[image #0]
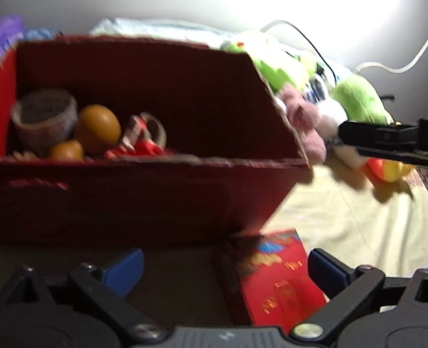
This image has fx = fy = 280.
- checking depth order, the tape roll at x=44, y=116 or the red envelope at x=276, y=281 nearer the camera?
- the red envelope
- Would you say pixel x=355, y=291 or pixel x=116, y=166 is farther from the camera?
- pixel x=116, y=166
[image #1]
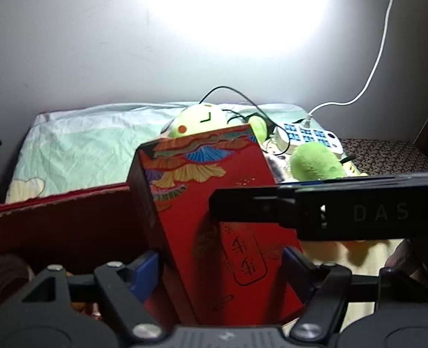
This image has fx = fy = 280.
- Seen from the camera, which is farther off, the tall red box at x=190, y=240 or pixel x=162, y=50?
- pixel x=162, y=50
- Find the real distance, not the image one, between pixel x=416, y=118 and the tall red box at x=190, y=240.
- 149.5 cm
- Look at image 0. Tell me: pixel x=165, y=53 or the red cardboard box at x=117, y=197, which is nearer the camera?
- the red cardboard box at x=117, y=197
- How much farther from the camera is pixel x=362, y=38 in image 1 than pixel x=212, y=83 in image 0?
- 38.4 cm
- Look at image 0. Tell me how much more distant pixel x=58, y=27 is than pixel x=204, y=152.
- 23.8 cm
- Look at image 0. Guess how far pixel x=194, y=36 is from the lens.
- 61.9 cm
